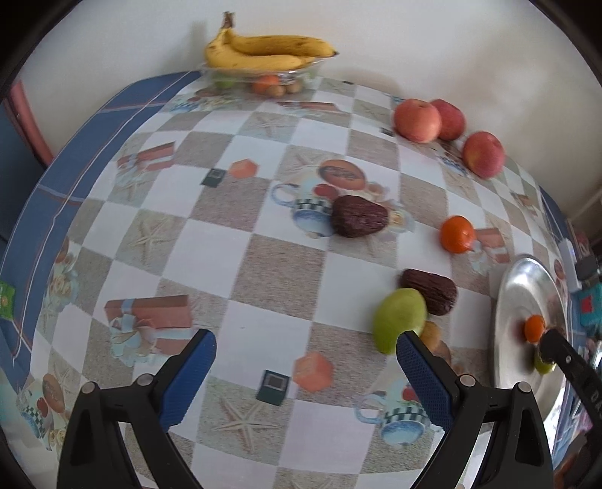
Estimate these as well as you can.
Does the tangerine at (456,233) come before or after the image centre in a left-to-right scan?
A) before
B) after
B
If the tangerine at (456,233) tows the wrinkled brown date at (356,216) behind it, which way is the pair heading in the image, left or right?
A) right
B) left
A
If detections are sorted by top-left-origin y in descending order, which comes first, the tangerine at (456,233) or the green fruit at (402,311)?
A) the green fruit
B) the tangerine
A
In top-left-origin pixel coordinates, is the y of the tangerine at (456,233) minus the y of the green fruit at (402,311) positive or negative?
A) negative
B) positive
A
